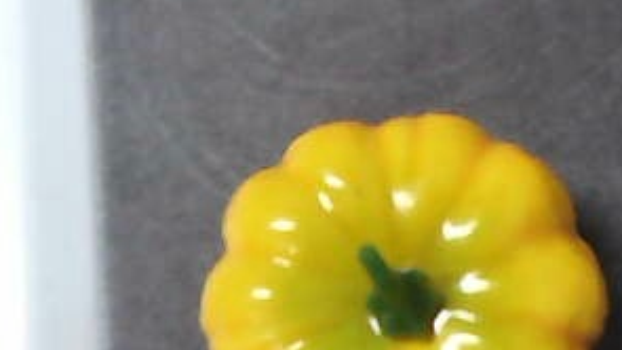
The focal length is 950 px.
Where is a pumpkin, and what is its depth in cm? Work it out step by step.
Pixel: (403, 313)
Opposite edges: (206, 286), (597, 335)
Span in the image = sqrt((597 - 206)^2 + (335 - 286)^2) = 394 px
Actual span: about 7.5 cm
Depth = focal length * actual span / span in the image = 950 * 7.5 / 394 = 18.1 cm
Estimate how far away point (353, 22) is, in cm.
24.0
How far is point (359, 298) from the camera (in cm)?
17.5
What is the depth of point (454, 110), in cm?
23.5
